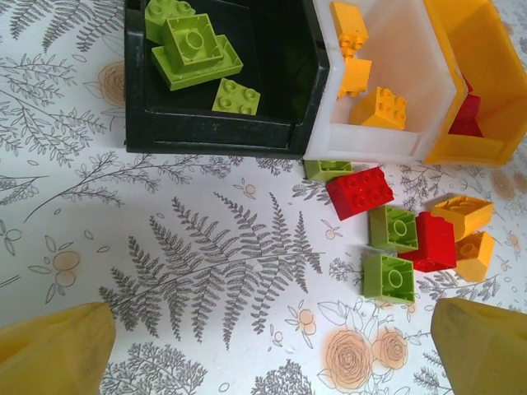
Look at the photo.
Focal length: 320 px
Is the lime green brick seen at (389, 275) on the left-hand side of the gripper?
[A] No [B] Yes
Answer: A
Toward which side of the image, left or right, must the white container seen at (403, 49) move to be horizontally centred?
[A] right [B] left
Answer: B
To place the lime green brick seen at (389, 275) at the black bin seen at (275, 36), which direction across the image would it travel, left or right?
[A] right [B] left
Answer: B
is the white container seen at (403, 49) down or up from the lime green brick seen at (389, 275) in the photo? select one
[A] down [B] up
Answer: B
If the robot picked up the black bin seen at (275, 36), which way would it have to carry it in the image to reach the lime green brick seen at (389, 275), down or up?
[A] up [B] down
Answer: B
